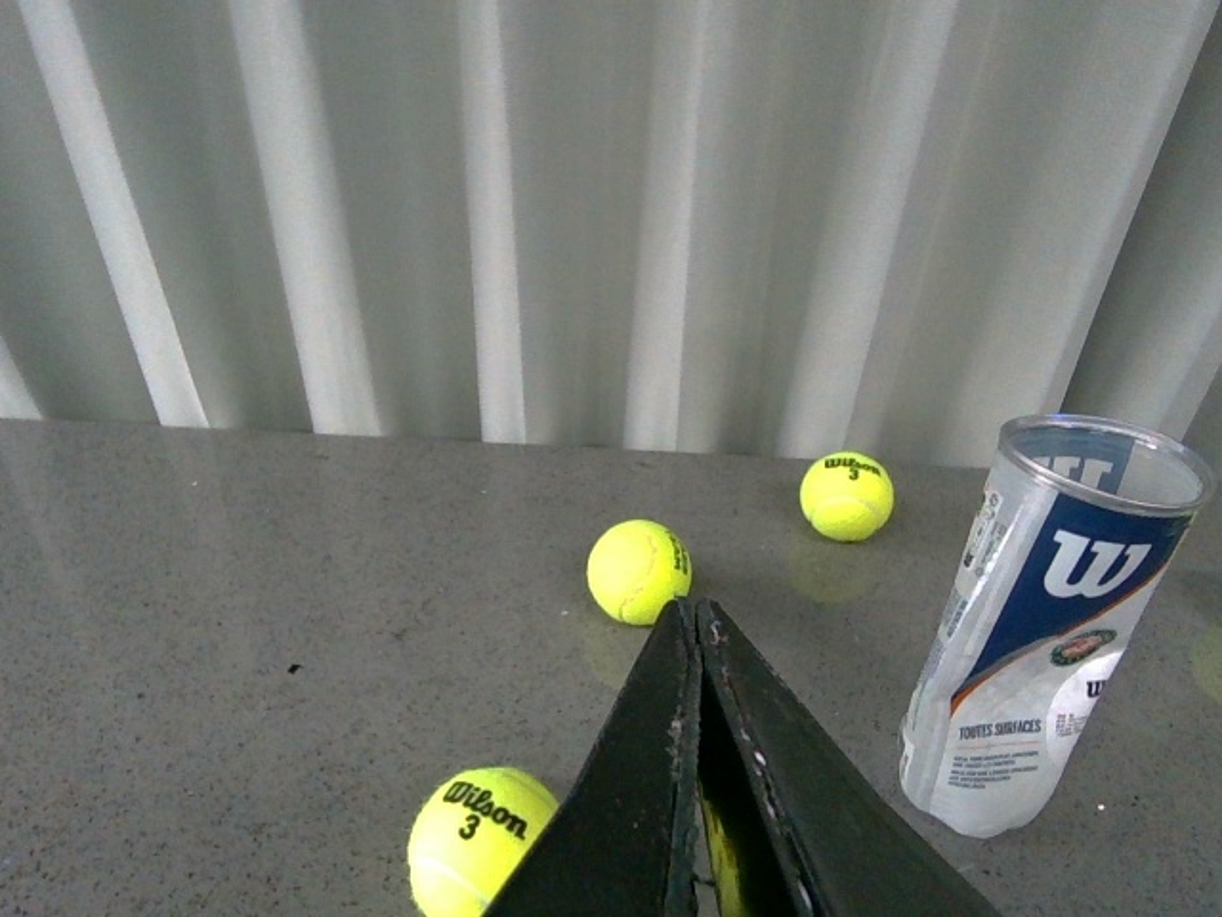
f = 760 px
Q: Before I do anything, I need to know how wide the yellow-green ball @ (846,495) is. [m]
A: I'd estimate 0.067 m.
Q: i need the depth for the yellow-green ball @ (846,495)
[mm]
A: Roughly 566 mm.
